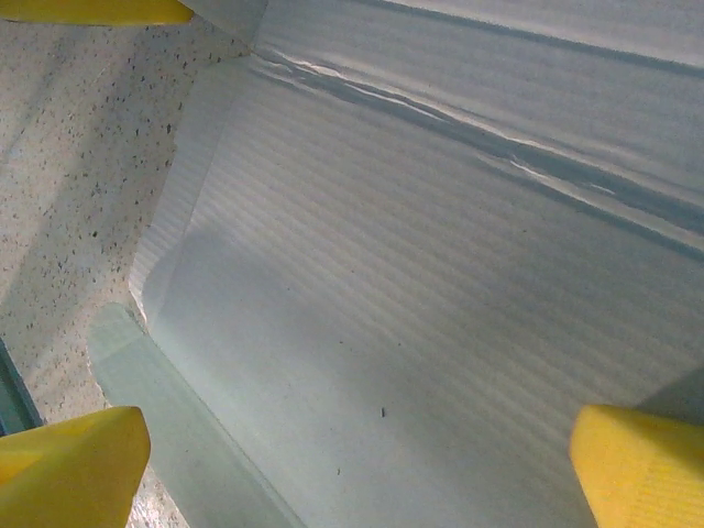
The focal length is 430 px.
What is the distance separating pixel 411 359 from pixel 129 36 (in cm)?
22.1

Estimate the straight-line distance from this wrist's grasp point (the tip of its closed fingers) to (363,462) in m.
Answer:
0.04

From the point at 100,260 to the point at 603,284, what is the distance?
229mm

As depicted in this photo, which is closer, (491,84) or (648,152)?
(648,152)

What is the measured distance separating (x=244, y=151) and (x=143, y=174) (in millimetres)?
72

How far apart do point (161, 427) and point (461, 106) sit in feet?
0.51

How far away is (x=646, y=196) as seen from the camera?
90 mm

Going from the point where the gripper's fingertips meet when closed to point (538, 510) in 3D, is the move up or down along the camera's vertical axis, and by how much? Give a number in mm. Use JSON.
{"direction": "down", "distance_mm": 22}

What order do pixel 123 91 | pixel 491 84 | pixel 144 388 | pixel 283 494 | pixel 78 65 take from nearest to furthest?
pixel 491 84 → pixel 283 494 → pixel 144 388 → pixel 123 91 → pixel 78 65

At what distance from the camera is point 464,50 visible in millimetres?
115

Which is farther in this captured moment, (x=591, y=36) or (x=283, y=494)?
(x=283, y=494)

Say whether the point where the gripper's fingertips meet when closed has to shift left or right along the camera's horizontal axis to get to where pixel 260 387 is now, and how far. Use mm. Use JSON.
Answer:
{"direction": "left", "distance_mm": 34}

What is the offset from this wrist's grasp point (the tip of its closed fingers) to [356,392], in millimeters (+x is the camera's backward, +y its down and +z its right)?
(-36, 2, 0)

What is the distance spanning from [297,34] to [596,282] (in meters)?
0.13

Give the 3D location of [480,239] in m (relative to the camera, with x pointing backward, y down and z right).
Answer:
(-0.110, -0.007, 0.032)

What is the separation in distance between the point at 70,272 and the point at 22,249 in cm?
7.9

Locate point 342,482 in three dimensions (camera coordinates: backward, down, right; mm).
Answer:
(-130, 65, -3)

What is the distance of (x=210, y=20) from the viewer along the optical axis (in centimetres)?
18.2

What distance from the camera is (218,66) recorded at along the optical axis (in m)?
0.18

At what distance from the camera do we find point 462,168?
0.374ft

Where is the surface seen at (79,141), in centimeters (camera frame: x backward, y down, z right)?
(-24.7, -7.4, -15.9)

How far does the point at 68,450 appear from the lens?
71 millimetres

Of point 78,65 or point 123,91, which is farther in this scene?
point 78,65

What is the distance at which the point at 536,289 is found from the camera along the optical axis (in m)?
0.10

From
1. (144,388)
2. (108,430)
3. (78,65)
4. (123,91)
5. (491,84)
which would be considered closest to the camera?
(108,430)

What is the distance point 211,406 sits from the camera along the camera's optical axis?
6.49 inches

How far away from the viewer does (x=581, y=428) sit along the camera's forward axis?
0.09 meters
